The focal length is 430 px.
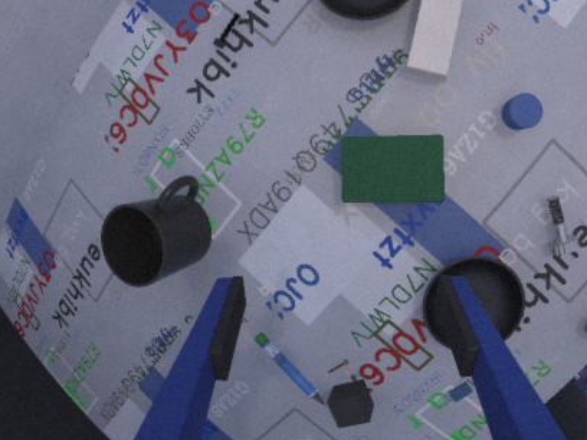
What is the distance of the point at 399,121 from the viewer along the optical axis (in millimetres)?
381

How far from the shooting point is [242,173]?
435 mm

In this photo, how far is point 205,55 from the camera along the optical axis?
0.43 m

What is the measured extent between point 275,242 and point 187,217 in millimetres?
91

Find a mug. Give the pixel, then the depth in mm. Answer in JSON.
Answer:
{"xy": [141, 239], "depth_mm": 454}

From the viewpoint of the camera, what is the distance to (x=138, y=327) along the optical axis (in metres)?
0.51

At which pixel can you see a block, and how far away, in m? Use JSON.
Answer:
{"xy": [435, 29], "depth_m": 0.327}

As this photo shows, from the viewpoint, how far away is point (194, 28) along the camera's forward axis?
427 mm

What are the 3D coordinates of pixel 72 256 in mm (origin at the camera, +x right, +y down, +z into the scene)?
(-295, 55, 528)

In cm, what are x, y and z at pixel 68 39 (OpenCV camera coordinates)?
(-27.1, -20.2, 43.0)

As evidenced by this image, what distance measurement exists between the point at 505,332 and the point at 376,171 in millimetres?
195

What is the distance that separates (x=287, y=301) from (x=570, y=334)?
294mm

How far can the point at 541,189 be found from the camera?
0.35 meters

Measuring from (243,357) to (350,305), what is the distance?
0.460ft

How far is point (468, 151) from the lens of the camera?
0.37m

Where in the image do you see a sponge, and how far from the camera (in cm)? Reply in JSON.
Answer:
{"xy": [393, 168], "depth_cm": 35.2}

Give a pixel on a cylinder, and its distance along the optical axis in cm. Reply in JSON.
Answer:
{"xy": [522, 111], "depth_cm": 31.0}

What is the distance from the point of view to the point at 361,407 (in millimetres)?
401

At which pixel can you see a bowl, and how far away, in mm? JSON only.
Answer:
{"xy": [489, 291], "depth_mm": 376}

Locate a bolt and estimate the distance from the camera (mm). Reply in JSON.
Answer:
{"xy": [560, 230], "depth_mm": 334}
